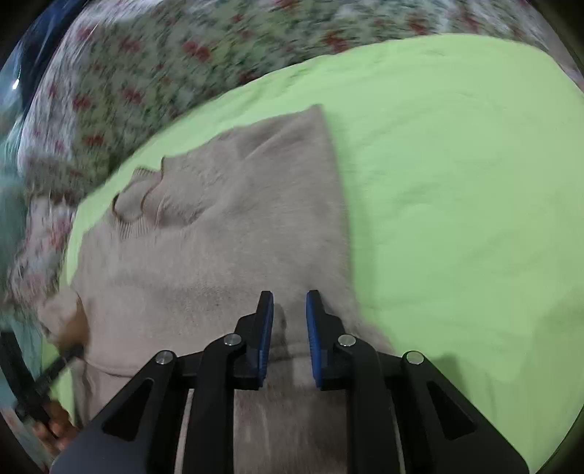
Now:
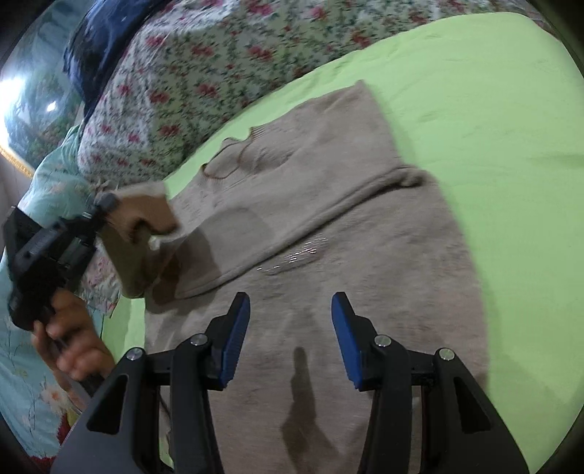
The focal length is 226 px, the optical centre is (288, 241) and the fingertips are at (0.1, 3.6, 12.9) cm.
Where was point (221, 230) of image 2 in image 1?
[121, 302]
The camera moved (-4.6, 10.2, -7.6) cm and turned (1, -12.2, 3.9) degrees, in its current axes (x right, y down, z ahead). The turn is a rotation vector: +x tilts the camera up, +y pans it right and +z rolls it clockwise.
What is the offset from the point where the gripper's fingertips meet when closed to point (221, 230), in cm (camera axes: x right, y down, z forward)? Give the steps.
In image 1: (121, 302)
Lens distortion: too large to triangulate
Estimated depth ~ 31.3 cm
Right of the camera ~ -9.7 cm
Down from the camera ~ -1.5 cm
Offset = (right, down, depth) - fingertips = (-9.7, -1.5, 31.3) - (0.1, 3.6, 12.9) = (-9.8, -5.1, 18.4) cm
If I closed now, would that point be between the fingertips? no
